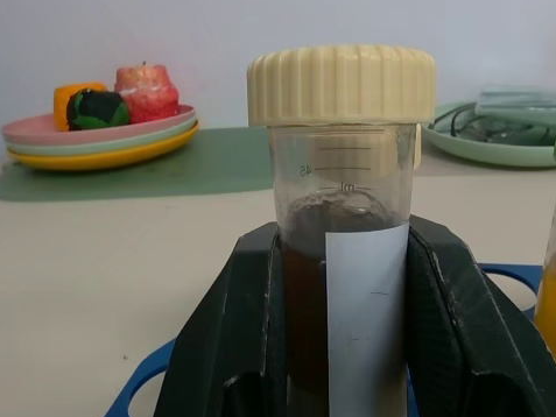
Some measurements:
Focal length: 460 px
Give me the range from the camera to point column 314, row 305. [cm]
7.8

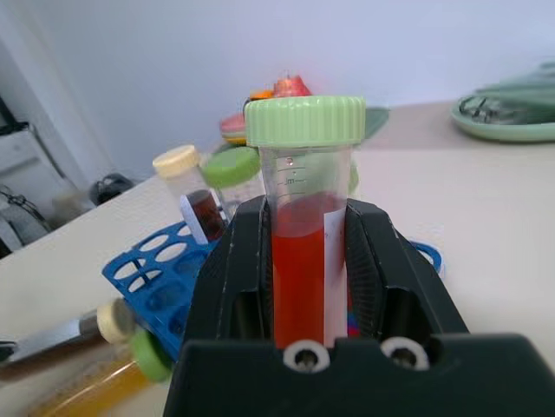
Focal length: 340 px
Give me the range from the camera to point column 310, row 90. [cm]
67.1

